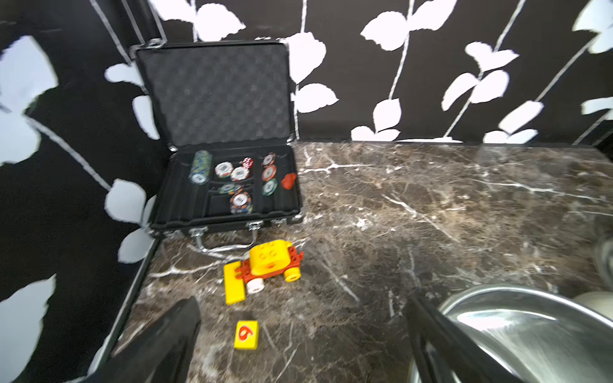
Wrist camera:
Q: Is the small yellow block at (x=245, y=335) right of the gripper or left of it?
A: left
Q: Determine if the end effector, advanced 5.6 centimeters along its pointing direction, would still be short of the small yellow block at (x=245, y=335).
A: yes
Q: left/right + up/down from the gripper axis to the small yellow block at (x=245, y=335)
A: left 7.7 centimeters and down 22.2 centimeters
